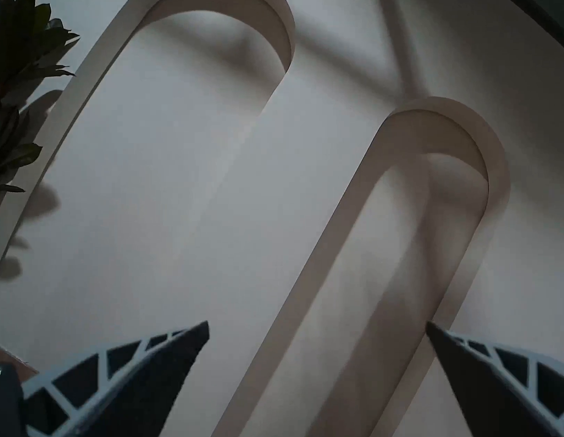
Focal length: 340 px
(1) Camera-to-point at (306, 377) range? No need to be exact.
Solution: 1.6m.
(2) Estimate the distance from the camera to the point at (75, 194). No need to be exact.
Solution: 1.6m.
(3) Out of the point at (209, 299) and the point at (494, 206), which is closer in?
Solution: The point at (209, 299).
